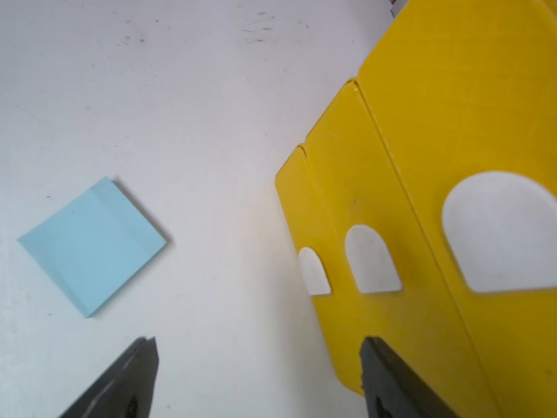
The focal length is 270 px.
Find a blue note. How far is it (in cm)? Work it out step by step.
Position in the image: (98, 241)
Endpoints: (63, 208), (127, 280)
Span in pixels = sqrt((127 - 63)**2 + (280 - 208)**2) = 96 px
Real span ~ 7.8 cm
Depth = focal length * real span / span in pixels = 270 * 7.8 / 96 = 21.9 cm
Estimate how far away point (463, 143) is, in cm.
10.3
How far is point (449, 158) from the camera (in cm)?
10.9
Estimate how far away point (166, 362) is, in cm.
21.4
